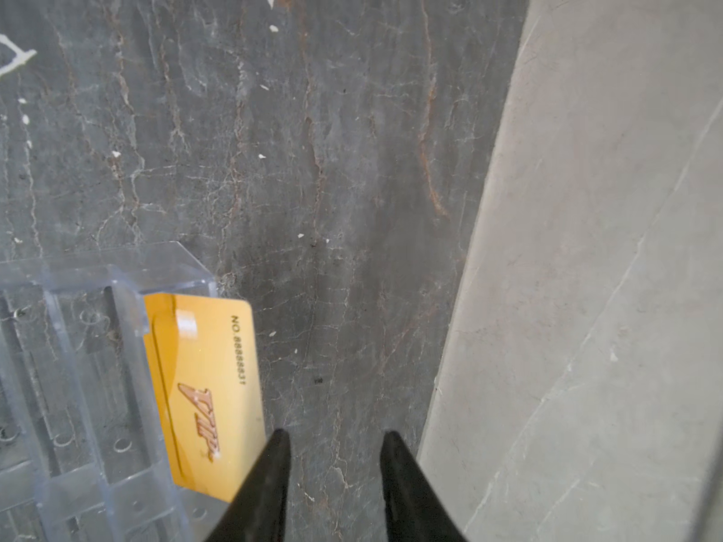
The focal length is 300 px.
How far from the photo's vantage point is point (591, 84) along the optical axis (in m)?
0.320

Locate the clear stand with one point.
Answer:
(40,375)

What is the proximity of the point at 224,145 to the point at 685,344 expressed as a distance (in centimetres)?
36.4

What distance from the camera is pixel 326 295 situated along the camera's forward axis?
9.68 inches

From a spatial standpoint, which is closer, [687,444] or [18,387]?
[18,387]

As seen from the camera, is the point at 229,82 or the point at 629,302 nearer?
the point at 229,82

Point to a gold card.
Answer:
(204, 389)

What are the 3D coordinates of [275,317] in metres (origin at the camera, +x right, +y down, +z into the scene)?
(-0.065, 0.032, 0.221)

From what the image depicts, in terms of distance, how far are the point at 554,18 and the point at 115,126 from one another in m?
0.438

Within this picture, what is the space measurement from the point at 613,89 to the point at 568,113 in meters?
0.036

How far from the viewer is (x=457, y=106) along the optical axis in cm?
29.9

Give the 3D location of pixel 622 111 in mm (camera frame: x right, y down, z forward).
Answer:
(241, -138, 299)

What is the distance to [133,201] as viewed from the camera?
156mm

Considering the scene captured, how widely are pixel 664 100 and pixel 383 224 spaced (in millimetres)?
260

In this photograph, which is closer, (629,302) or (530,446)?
(629,302)

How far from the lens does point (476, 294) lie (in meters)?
0.378

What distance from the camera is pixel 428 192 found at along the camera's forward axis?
0.296m

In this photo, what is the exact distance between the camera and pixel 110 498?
176mm

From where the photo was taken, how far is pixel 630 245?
11.17 inches
